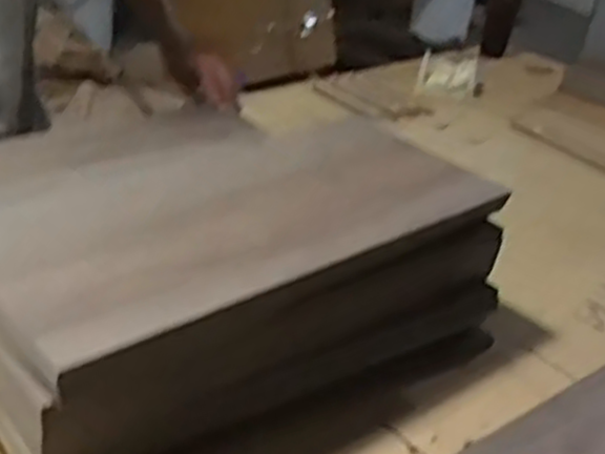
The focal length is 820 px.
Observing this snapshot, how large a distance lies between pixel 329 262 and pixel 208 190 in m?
0.148

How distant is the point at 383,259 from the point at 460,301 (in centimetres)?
16.6

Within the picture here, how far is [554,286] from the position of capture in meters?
1.075

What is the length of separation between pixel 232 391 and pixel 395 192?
0.274m

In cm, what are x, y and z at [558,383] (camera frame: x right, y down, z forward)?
(27.8, 17.4, 92.3)

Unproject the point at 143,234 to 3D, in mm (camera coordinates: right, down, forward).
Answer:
(-144, 8, 732)

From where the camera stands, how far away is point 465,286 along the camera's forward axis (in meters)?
0.918

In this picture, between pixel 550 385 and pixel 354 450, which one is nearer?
pixel 354 450

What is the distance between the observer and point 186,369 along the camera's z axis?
0.676 metres

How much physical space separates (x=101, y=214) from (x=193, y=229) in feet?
0.301

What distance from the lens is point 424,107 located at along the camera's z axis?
1.559 m

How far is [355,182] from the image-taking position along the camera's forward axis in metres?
0.859

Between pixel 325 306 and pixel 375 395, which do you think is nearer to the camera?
pixel 325 306

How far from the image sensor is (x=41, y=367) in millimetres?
569

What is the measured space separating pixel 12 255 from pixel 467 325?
509 mm

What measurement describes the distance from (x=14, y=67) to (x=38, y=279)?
679 mm

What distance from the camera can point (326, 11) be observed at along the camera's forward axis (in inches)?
108.73

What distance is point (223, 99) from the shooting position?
142.7 cm

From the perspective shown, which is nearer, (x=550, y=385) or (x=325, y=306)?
(x=325, y=306)

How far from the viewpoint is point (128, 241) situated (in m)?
0.719

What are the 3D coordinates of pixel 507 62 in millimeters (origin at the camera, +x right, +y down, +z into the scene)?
(425, -340, 1812)
